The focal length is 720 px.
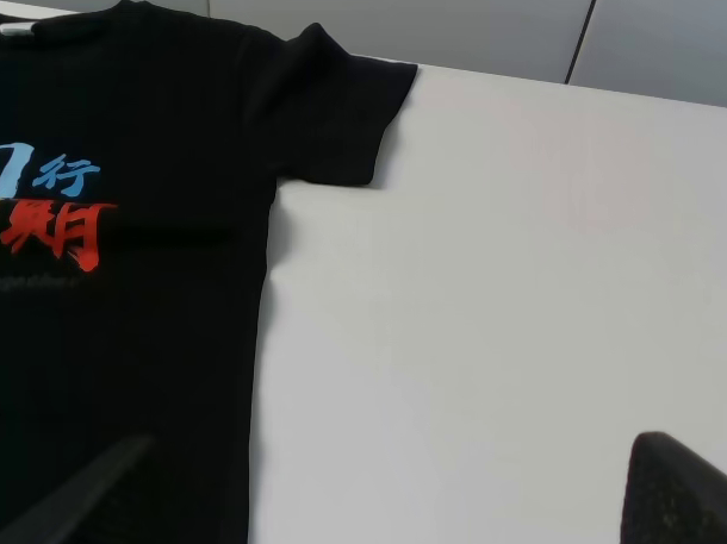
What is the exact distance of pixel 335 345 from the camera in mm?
440

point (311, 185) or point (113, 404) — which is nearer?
point (113, 404)

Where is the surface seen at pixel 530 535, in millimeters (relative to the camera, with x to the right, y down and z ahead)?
(86, 135, 376)

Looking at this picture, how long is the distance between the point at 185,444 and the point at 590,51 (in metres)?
0.550

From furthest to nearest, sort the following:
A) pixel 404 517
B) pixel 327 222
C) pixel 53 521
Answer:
1. pixel 327 222
2. pixel 404 517
3. pixel 53 521

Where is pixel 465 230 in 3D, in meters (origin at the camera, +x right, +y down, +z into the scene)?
(0.073, -0.030, 0.516)

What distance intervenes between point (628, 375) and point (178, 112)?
383 mm

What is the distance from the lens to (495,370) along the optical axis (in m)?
0.439

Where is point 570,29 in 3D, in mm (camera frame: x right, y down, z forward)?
(198, -233, 700)

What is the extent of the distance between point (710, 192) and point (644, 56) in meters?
0.204

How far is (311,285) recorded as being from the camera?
0.468 metres

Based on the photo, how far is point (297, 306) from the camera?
0.456 meters

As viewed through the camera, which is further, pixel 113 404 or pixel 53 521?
pixel 113 404

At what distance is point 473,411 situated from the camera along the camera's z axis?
419 millimetres

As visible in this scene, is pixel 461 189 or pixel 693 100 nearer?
pixel 461 189

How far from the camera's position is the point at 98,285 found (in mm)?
457

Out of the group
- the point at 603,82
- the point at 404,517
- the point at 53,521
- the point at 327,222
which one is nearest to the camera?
the point at 53,521

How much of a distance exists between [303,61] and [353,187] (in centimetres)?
15.2

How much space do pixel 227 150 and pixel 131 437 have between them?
0.245 m

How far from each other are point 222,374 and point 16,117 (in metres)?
0.289

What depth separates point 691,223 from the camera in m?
0.546

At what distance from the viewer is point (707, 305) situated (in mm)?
493

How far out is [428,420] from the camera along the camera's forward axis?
1.352ft
